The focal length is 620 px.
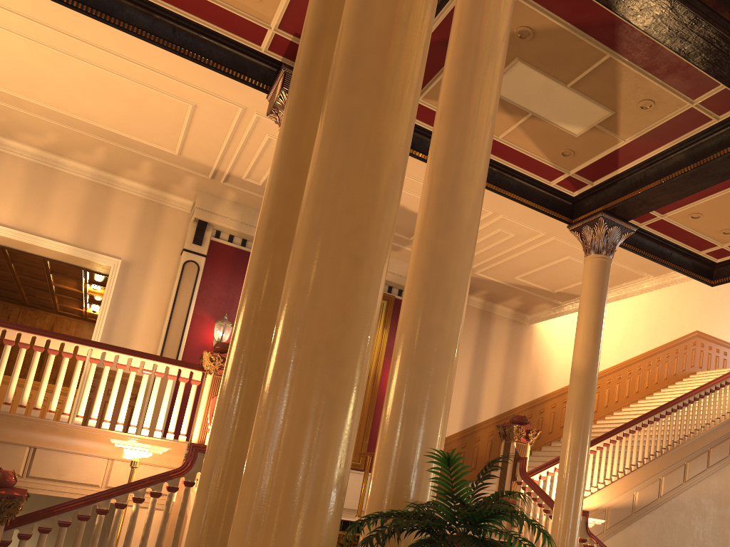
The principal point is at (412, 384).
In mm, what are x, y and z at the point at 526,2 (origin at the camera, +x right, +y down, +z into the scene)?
(921, -3276, 5321)

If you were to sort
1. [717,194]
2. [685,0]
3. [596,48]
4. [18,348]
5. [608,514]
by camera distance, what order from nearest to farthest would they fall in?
1. [685,0]
2. [596,48]
3. [717,194]
4. [608,514]
5. [18,348]

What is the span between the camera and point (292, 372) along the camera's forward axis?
199 cm

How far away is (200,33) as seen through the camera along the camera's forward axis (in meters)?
6.29

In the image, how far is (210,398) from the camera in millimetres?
6947

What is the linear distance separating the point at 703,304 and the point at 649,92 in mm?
12087

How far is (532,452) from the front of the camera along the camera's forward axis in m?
13.8

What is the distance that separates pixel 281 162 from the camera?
2945 mm

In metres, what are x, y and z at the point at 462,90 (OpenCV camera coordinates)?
(0.25, -1.62, 3.43)

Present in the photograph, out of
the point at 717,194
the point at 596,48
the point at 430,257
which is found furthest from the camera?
the point at 717,194

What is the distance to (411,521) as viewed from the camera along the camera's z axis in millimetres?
2330

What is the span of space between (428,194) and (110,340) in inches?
328

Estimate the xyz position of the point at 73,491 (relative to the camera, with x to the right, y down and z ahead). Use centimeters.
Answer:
(-347, 110, 633)

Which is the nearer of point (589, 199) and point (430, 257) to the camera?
point (430, 257)

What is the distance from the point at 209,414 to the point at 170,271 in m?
4.73

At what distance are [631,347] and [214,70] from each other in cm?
1202

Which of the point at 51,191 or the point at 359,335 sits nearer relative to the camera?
the point at 359,335

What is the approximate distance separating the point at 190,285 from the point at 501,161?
5.58 meters

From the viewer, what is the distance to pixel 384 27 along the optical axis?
2.22m

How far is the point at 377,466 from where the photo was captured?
123 inches

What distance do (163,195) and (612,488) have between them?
8.93 m

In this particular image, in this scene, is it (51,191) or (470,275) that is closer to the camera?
(470,275)

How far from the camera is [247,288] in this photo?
2860 millimetres
